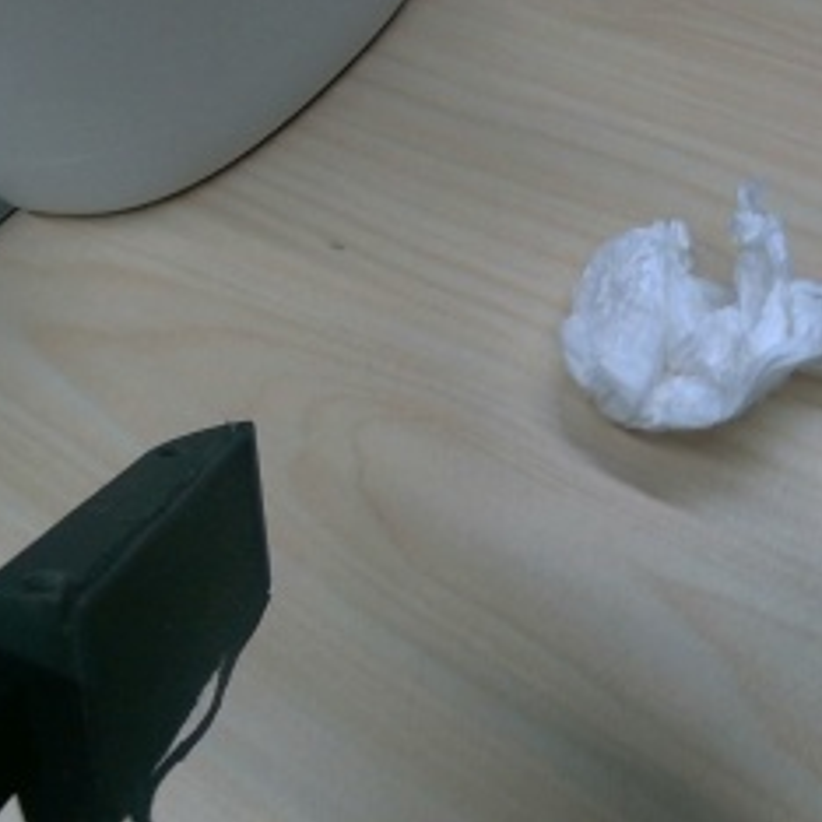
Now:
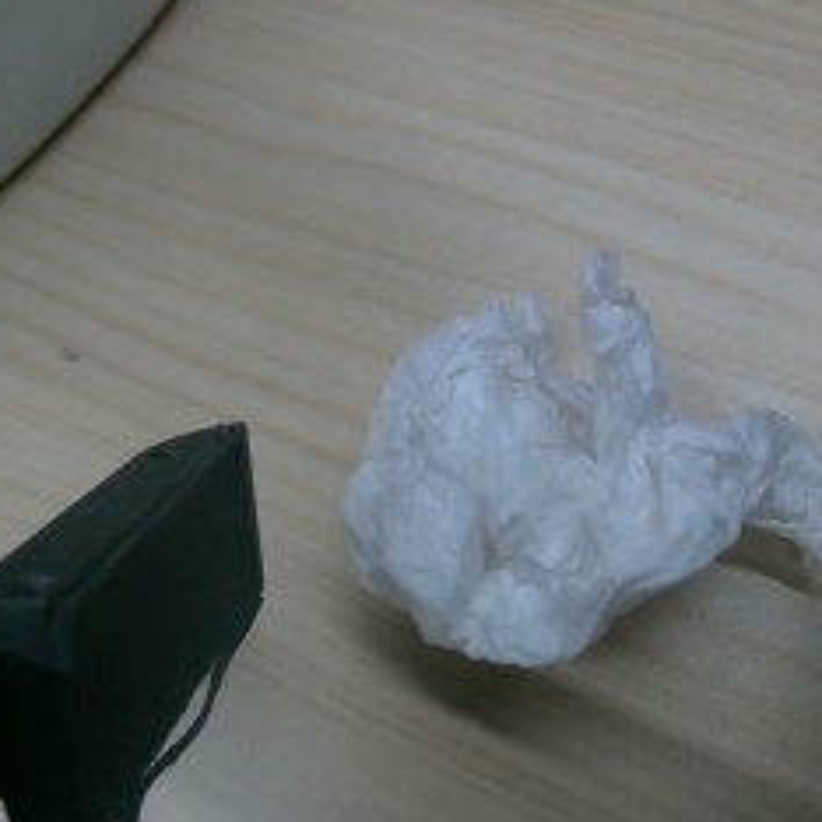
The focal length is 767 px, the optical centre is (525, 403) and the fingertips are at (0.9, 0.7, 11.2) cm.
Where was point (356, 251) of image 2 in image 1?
[544, 193]
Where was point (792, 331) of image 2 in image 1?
out of view
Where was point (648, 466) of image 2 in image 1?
[781, 302]
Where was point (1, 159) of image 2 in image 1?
[277, 112]
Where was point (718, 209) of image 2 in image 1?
[806, 184]
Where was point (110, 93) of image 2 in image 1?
[353, 73]
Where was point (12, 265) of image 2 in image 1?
[288, 184]
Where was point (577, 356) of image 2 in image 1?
[710, 266]
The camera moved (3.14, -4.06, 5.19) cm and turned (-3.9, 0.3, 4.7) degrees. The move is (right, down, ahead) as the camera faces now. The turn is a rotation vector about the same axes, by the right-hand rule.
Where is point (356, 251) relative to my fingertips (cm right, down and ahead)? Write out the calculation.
In image 1: (544, 193)
Lens distortion: small
With the camera's turn undone = (544, 193) rotated by (3.9, -0.3, -4.7) degrees = (521, 135)
Shift in x = 521 - 356 = 165 px
Pixels from centre = 521 - 525 = -4 px
Depth = (focal length * move right - pixels from centre * move ahead) / shift = (767 * 3.14 - (-4) * 5.19) / 165 = (2408.38 - (-20.76)) / 165 = 2429.14 / 165 = 14.7 cm
Right of the camera = (x - centre x) * depth / focal length = (356 - 525) * 14.7 / 767 = -3.2 cm
Down from the camera = (y - centre y) * depth / focal length = (251 - 403) * 14.7 / 767 = -2.9 cm
From the fingertips = (right, down, depth) - fingertips = (-3.2, -2.9, 14.7) - (0.9, 0.7, 11.2) = (-4.1, -3.6, 3.5) cm
Between the fingers? no
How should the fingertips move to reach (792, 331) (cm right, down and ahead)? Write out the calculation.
In image 1: out of view, so can't triangulate
Depth: about 13.5 cm
Right of the camera = (x - centre x) * depth / focal length = (792 - 525) * 13.5 / 767 = 4.7 cm
Down from the camera = (y - centre y) * depth / focal length = (331 - 403) * 13.5 / 767 = -1.3 cm
From the fingertips = (right, down, depth) - fingertips = (4.7, -1.3, 13.5) - (0.9, 0.7, 11.2) = (3.8, -2.0, 2.3) cm
Between the fingers? no
